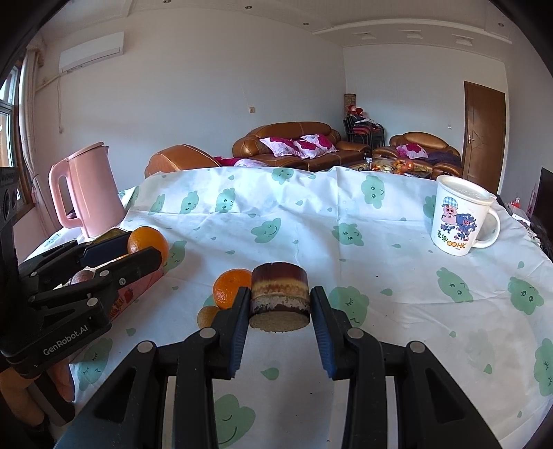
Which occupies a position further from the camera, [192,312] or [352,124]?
[352,124]

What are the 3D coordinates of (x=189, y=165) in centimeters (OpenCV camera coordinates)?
(-57.7, -46.7, 122.0)

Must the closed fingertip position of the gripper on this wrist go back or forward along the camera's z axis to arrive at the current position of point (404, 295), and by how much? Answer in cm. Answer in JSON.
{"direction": "forward", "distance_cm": 6.0}

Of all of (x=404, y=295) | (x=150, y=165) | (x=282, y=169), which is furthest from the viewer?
(x=150, y=165)

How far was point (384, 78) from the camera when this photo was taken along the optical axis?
114.96 inches

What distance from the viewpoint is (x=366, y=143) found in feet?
11.272

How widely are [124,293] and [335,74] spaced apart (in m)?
4.832

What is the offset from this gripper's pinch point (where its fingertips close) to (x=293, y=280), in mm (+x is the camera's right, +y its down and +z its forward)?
(7, -14, -18)

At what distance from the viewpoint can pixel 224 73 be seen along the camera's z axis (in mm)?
2097

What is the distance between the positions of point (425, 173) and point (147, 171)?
2750 mm

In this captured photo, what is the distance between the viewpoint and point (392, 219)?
0.326 metres

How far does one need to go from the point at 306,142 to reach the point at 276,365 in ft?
9.659

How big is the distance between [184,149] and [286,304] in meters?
1.548

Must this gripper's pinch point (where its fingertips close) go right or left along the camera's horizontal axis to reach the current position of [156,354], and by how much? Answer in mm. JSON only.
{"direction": "left", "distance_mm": 45}

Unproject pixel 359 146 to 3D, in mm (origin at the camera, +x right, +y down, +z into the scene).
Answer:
(1336, -1513, 3117)

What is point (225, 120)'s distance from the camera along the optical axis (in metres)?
2.409

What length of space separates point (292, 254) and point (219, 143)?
8.754 ft

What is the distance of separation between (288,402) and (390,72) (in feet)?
15.729

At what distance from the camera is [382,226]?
1.024ft

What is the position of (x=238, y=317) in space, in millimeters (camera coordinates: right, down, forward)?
(-17, 34, 85)

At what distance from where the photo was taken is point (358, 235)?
0.292 meters

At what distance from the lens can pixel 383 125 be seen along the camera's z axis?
3.463 metres

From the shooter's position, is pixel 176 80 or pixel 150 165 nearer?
pixel 150 165

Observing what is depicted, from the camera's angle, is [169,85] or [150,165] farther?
[169,85]

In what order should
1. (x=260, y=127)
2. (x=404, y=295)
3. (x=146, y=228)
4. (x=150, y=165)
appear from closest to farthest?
(x=146, y=228)
(x=404, y=295)
(x=150, y=165)
(x=260, y=127)

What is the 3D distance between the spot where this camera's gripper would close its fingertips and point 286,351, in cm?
6.2

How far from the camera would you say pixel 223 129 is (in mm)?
2446
